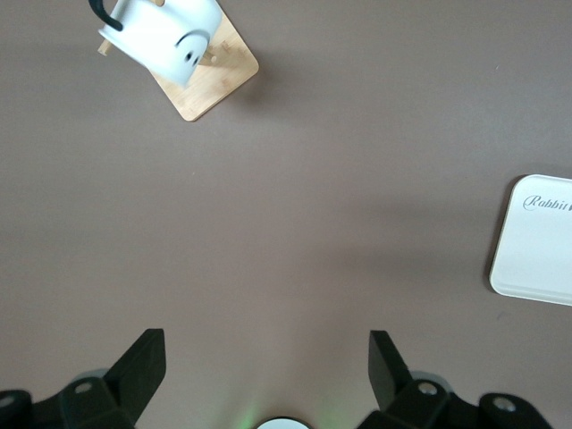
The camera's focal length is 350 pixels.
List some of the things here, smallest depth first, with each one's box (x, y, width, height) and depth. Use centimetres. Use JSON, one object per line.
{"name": "white mug", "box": [88, 0, 134, 87], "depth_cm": 31.4}
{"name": "wooden mug rack", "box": [98, 13, 161, 109], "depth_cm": 58.3}
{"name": "white plastic box", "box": [490, 174, 82, 131], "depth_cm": 61.7}

